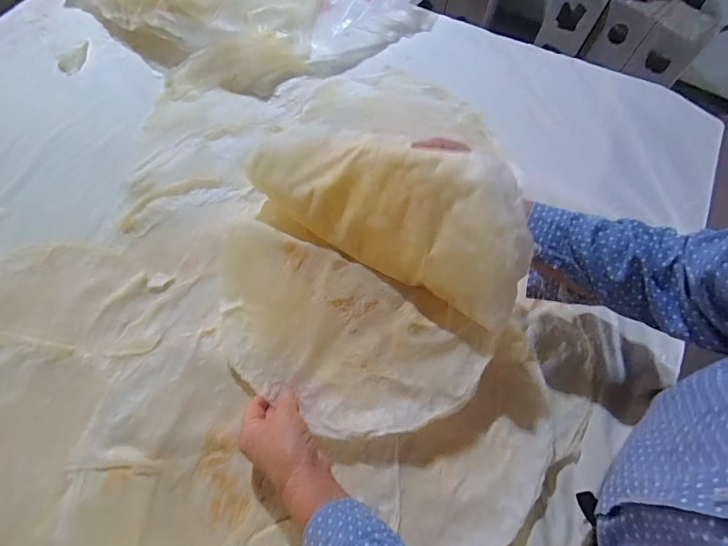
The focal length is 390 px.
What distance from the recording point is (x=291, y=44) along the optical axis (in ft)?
2.130

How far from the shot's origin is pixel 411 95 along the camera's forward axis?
65.6cm

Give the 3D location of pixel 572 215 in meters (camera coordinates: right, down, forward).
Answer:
(0.210, -0.058, 0.392)

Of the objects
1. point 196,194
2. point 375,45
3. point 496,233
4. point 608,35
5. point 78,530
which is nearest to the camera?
point 496,233

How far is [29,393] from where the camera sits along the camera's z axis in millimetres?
437

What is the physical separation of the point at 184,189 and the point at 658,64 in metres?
1.874

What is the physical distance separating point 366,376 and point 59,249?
0.432 metres

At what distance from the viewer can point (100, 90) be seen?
606 mm

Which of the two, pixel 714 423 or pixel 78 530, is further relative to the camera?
pixel 78 530

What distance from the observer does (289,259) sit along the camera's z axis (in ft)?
1.538

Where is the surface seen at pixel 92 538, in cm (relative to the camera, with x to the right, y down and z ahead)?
(-26.5, 25.9, 38.0)

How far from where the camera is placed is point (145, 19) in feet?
2.023

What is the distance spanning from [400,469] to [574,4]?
1.838m

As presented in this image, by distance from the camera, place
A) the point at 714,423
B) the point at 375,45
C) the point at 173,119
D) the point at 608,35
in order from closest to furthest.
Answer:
the point at 714,423 < the point at 173,119 < the point at 375,45 < the point at 608,35

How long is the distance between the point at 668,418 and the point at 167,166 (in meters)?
0.639

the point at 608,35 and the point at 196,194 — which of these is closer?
the point at 196,194

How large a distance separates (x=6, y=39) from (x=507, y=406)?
95.9 centimetres

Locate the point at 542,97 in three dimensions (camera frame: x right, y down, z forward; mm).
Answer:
(315, -309, 687)

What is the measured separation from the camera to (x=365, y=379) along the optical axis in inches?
17.05

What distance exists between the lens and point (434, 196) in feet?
1.227

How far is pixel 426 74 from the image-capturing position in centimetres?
67.6

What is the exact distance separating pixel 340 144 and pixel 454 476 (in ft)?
1.261

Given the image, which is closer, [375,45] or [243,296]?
[243,296]
